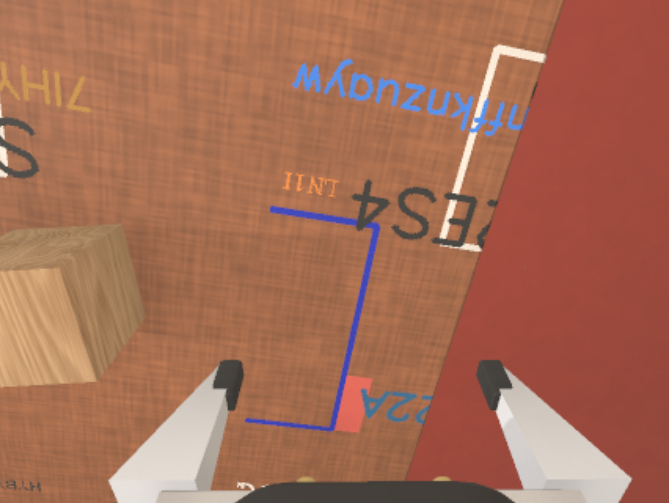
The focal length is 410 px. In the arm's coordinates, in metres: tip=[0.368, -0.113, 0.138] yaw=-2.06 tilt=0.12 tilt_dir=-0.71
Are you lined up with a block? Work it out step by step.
Block: at (40, 305)
Spot straight below the gripper: (349, 283)
Error right in the image ≈ -0.127 m
Error up in the image ≈ 0.019 m, ignoring height (the point only appears below the landing spot because of the viewpoint)
Image right, in the arm's axes = (cos(yaw), sin(yaw)) = (cos(-2.06), sin(-2.06)) = (-0.470, -0.883)
Image up, in the arm's axes = (-sin(yaw), cos(yaw)) = (0.883, -0.470)
Move = error right × image right + error up × image up = -0.127 × (-0.470, -0.883) + 0.019 × (0.883, -0.470) = (0.076, 0.103) m
Goal = tip + move = (0.368, -0.113) + (0.076, 0.103) = (0.444, -0.010) m
Length of the move = √(0.076² + 0.103²) = 0.128 m
Lined up (within 0.02 m)? 0.128 ≥ 0.02, so no
